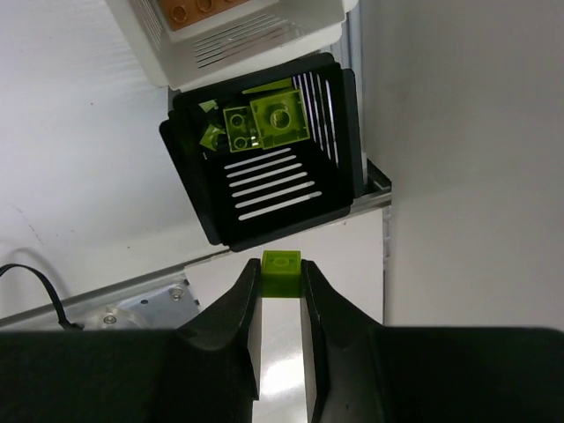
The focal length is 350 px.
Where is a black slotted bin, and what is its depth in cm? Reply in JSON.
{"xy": [256, 197], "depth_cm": 21.3}
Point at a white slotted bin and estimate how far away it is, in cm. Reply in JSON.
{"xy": [261, 34], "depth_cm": 16.6}
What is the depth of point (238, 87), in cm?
13.9
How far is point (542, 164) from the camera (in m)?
0.173
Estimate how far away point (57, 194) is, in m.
0.248
